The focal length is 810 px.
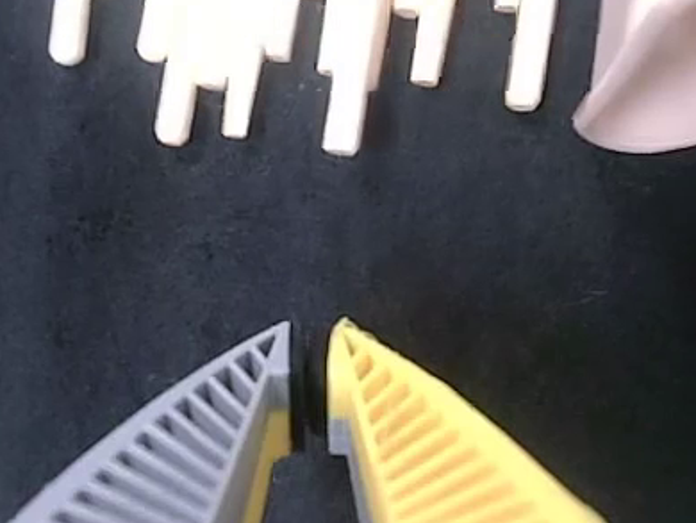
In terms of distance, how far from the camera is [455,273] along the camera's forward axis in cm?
13.7

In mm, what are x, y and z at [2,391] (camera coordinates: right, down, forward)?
(-61, 23, 144)

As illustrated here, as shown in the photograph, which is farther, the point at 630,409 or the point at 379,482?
the point at 630,409

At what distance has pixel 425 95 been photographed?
0.139m

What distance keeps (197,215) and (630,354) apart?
7.7 cm

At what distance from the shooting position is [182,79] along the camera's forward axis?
14.2cm

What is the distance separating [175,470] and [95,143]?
0.069 m

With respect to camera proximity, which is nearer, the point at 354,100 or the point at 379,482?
the point at 379,482

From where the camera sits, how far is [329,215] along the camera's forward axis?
140mm

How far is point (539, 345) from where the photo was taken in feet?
0.445

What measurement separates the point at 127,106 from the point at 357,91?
4.2 centimetres

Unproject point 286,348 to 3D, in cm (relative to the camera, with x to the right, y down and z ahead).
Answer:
(-0.9, 1.3, 12.3)

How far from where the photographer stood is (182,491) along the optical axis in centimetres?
9.5

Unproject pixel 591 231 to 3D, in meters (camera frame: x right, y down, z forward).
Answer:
(0.041, -0.005, 0.136)

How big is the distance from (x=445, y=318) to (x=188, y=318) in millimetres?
44

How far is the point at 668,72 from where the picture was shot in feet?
0.434

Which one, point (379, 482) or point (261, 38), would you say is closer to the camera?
point (379, 482)

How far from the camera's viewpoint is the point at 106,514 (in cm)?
9.1

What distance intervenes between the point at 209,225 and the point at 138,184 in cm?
1.5

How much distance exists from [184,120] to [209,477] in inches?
2.66

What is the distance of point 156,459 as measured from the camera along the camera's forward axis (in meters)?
0.100
